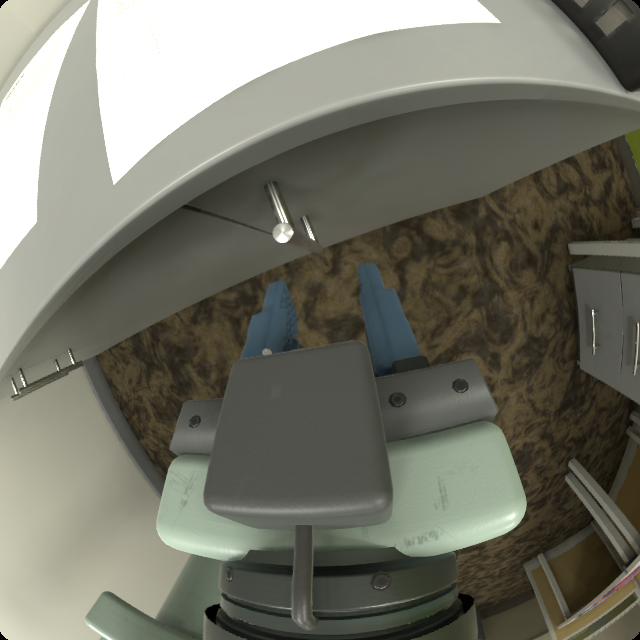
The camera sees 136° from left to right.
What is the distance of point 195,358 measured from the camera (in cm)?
92.7

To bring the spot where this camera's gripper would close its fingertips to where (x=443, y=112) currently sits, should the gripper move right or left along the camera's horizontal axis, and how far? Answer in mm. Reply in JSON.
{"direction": "right", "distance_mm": 68}

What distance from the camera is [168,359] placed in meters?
0.945

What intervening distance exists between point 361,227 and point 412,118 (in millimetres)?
452

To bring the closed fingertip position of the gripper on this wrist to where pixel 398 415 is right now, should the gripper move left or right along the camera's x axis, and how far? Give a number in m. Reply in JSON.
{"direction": "right", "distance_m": 0.016}

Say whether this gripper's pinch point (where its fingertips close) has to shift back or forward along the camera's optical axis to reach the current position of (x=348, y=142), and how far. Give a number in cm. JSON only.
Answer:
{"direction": "back", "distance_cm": 2.6}

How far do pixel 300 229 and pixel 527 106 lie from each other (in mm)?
298

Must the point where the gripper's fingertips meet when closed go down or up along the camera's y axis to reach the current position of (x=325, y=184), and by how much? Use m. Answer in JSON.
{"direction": "up", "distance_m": 0.092}

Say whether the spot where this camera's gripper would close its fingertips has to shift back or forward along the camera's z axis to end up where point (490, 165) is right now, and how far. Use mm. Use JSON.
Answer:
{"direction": "forward", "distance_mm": 108}

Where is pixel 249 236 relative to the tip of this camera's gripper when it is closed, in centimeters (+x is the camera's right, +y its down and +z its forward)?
(-8.0, -7.4, 11.9)

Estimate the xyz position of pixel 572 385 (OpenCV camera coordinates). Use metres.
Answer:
(1.093, 0.283, 0.777)

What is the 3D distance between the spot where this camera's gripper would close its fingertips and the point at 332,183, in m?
0.104

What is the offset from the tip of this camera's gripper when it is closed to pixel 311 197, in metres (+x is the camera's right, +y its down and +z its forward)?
(-0.011, -0.091, 0.063)

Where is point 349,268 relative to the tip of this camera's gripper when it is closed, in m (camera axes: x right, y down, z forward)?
(0.086, -0.139, 0.643)

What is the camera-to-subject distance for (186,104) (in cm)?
7.9

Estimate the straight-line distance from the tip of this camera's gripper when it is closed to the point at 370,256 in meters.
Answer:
0.669

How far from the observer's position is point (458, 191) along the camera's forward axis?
0.431 m

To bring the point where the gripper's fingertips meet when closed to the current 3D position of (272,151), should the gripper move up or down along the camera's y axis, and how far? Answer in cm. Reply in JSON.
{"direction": "up", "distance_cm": 5.3}

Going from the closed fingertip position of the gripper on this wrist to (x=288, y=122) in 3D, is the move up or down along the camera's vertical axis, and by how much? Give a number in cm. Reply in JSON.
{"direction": "up", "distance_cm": 5.5}

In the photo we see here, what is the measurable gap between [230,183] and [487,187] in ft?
1.895
